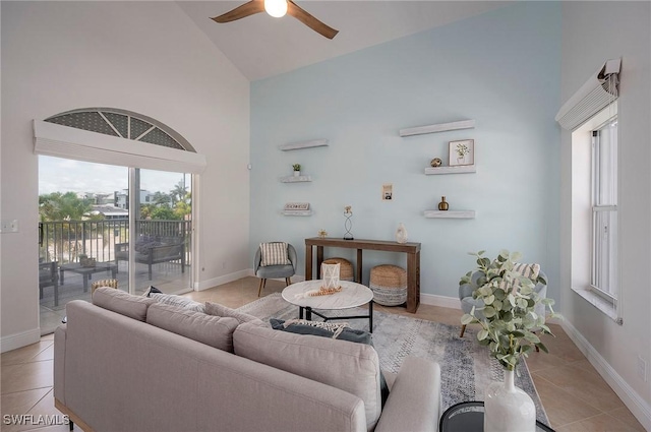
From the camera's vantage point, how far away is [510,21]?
11.3ft

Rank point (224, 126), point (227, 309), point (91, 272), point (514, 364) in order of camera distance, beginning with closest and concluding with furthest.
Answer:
1. point (514, 364)
2. point (227, 309)
3. point (91, 272)
4. point (224, 126)

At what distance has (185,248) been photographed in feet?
14.7

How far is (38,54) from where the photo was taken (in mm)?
2828

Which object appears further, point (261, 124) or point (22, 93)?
point (261, 124)

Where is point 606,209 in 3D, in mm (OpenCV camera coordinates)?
(2571, -56, 2629)

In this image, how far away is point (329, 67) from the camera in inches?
183

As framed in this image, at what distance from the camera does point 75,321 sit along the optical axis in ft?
5.30

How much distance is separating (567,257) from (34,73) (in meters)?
5.68

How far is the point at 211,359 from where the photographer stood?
1.09m

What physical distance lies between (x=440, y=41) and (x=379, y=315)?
144 inches

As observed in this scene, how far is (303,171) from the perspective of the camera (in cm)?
488

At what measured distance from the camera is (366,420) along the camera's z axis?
949mm

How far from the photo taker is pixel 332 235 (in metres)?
4.63

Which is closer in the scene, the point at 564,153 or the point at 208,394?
the point at 208,394

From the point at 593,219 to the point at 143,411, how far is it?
154 inches

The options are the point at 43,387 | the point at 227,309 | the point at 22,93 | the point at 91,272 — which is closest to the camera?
the point at 227,309

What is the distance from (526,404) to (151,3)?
537 centimetres

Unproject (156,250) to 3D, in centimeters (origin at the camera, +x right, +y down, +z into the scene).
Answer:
(-244, 50, 414)

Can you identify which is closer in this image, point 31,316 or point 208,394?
point 208,394

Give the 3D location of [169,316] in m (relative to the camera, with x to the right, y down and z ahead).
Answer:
(-0.76, 0.49, 1.40)

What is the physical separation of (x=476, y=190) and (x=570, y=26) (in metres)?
1.87

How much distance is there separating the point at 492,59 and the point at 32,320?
5790 mm
